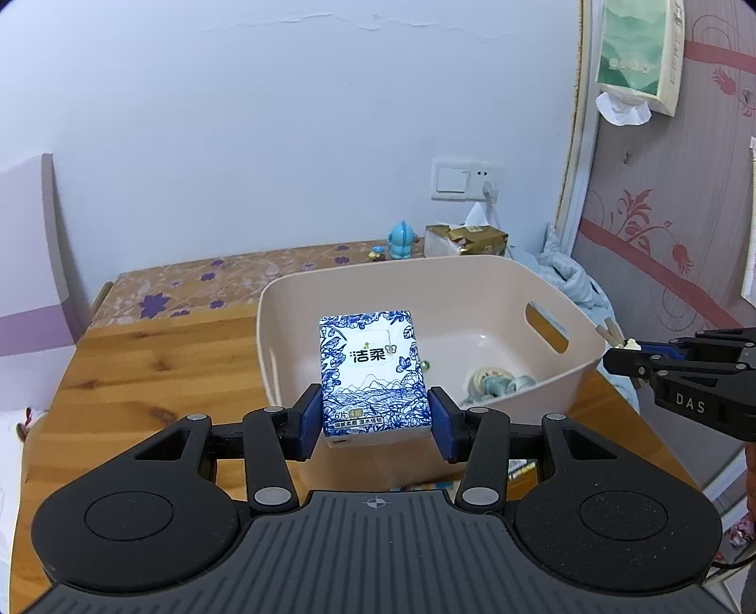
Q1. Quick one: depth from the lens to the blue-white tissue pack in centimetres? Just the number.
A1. 15.0

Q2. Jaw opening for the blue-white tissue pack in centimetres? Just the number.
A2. 4.3

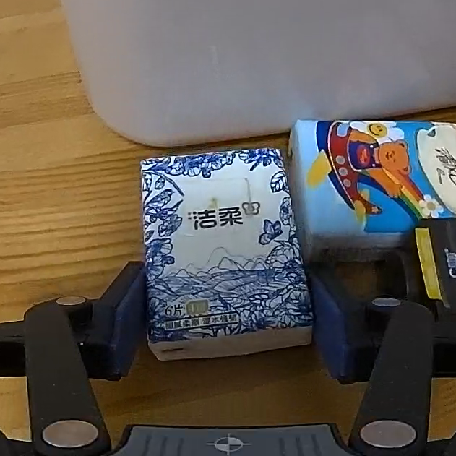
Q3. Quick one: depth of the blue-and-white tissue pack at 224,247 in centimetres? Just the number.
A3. 14.7

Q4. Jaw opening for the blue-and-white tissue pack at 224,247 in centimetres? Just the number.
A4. 4.3

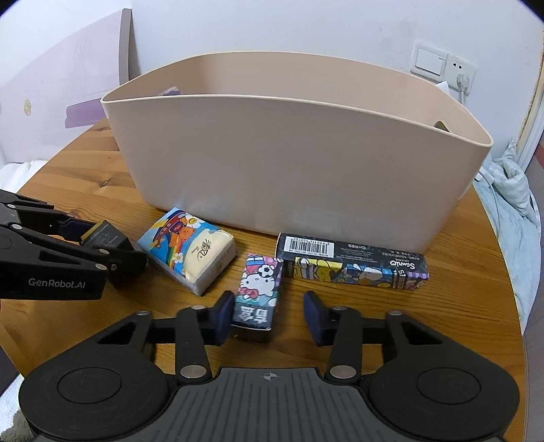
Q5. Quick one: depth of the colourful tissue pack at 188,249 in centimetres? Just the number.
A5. 17.3

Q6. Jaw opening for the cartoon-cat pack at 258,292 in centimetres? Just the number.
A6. 2.5

